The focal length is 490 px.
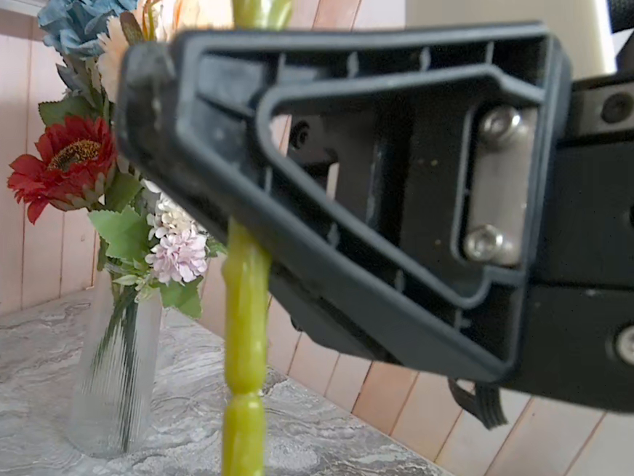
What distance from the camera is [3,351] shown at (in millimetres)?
544

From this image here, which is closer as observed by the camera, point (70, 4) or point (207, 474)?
point (70, 4)

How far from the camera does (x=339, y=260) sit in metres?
0.080

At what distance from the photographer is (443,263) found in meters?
0.101

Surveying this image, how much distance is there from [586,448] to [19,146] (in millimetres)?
817

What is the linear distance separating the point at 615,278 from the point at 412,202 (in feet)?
0.134

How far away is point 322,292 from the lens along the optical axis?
87 millimetres

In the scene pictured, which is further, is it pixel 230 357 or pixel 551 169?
pixel 551 169

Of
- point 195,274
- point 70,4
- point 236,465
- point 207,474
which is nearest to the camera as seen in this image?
point 236,465

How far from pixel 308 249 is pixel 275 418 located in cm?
58.2

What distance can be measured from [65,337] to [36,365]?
2.92 inches

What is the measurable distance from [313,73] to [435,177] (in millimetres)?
36

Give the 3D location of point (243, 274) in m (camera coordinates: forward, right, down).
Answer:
(0.076, -0.012, 0.006)

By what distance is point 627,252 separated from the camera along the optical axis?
106mm

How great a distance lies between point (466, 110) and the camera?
0.102 m

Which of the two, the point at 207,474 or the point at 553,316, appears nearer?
the point at 553,316

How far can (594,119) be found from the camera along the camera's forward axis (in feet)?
0.381

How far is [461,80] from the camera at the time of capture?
0.320ft

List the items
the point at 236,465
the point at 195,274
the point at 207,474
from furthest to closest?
the point at 207,474, the point at 195,274, the point at 236,465

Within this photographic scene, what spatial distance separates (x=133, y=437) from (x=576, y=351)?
477 mm

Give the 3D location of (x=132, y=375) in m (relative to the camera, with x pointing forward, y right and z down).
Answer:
(0.460, -0.188, 0.131)

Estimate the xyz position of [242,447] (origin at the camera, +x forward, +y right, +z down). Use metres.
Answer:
(0.073, -0.012, 0.031)

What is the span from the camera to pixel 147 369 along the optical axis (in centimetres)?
47.2
